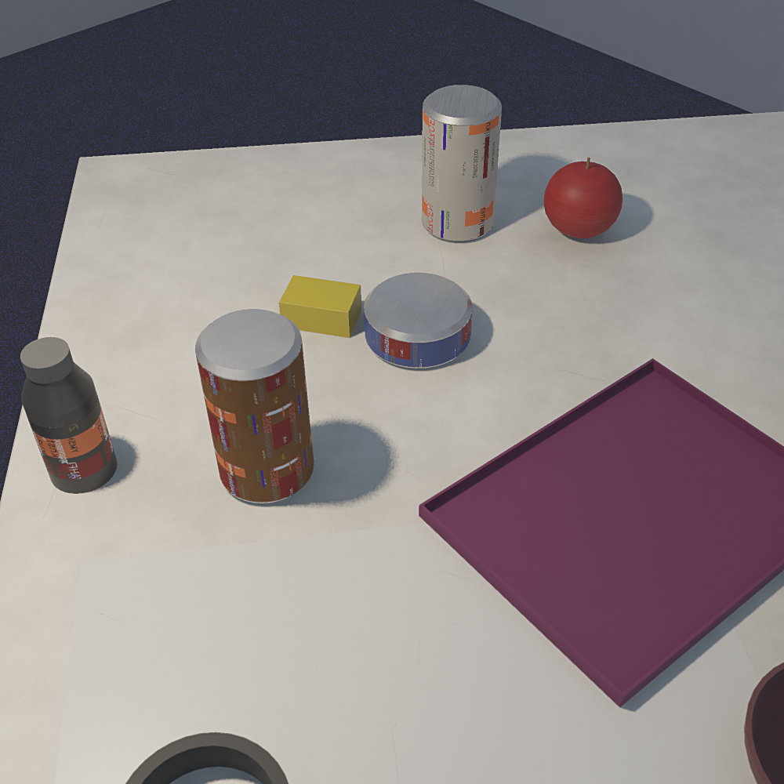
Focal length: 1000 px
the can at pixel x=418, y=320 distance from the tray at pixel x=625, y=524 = 0.22 meters
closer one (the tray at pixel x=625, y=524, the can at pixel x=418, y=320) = the tray
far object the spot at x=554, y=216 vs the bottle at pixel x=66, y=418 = the spot at x=554, y=216
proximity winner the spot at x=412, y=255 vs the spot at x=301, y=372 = the spot at x=301, y=372
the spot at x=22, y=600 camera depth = 0.63 meters
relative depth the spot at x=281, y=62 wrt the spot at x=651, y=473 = 2.51 meters
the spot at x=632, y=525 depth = 0.66 meters
